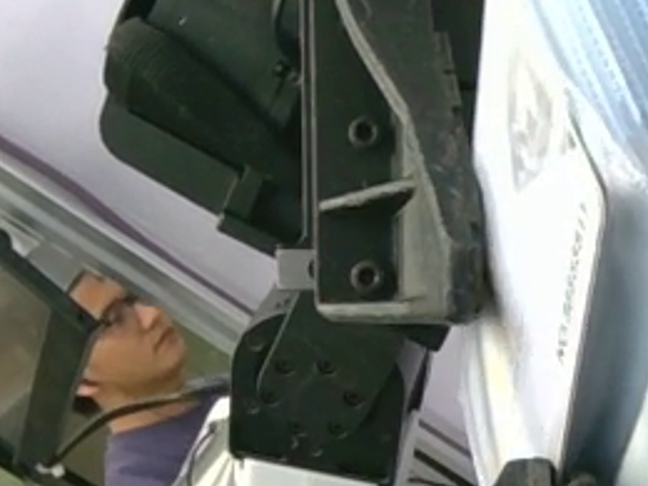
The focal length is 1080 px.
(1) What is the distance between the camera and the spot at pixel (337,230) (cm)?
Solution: 22.5
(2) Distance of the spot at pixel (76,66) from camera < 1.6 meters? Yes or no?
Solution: yes
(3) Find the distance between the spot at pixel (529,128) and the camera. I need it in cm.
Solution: 14.5
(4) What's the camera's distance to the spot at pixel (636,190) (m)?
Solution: 0.121
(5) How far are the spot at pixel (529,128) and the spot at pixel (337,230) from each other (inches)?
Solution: 3.3
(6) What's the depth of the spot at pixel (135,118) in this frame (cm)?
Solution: 33.8
